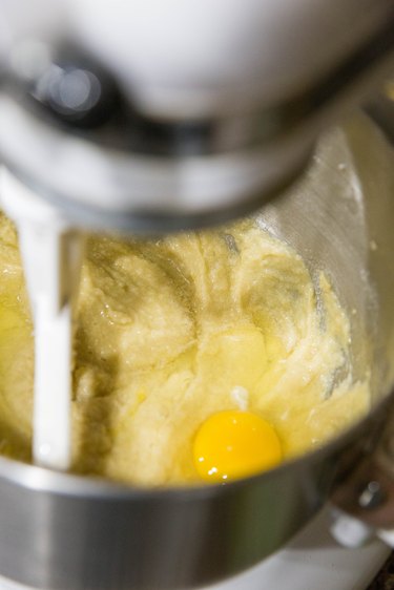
1. distance camera the black knob
[1] 377 millimeters
[2] 90 millimeters
[3] 185 millimeters
1
2. distance camera the raw egg at (234,446)
[1] 306 millimeters
[2] 1369 millimeters
[3] 647 millimeters
3
3. distance camera point (47,300)
[1] 1006 millimeters
[2] 477 millimeters
2
4. distance camera point (301,320)
[1] 1041 millimeters
[2] 726 millimeters
2
5. distance camera point (99,387)
[1] 682 millimeters
[2] 2272 millimeters
[3] 1245 millimeters
[4] 4148 millimeters
1
6. distance camera point (192,126)
[1] 387 millimeters
[2] 183 millimeters
[3] 87 millimeters
1
7. Straight-line distance, the raw egg at (234,446) to the black knob at (77,92)?
[1] 307 millimeters
[2] 216 millimeters
1
8. From point (99,387), how far is point (47,300)?
[1] 210 millimeters
[2] 460 millimeters
1
